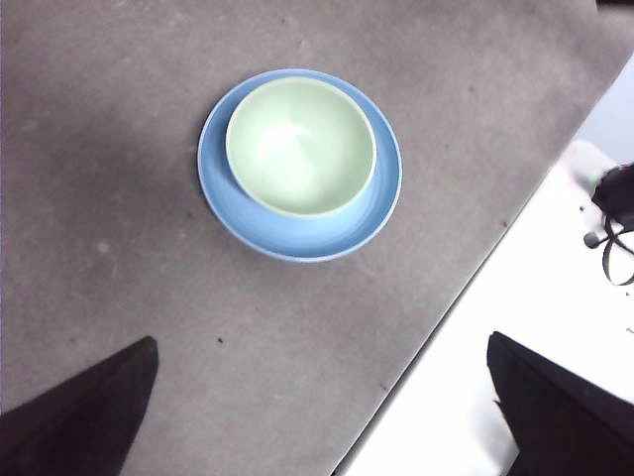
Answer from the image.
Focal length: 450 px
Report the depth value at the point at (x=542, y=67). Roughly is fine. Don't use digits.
Twenty-two inches
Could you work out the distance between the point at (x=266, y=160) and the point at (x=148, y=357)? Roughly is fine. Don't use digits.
Fourteen inches
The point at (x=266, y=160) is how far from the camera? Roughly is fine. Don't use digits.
Eighteen inches
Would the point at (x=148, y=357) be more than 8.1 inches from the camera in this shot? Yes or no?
No
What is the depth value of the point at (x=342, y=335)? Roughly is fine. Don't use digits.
Seventeen inches
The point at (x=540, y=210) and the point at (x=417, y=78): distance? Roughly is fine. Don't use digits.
Eight inches
